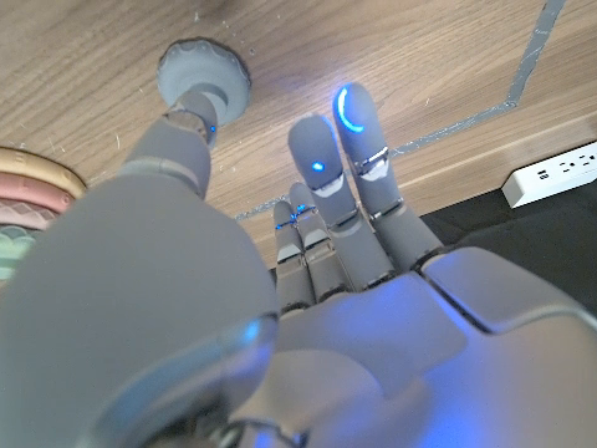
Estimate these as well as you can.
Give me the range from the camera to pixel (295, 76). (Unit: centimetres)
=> 22.4 cm.
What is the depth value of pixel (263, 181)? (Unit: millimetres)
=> 338 mm.
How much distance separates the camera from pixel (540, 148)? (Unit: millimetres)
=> 407 mm.
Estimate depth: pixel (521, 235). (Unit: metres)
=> 0.482 m.
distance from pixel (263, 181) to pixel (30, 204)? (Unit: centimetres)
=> 19.4 cm.
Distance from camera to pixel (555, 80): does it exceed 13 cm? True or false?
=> True.
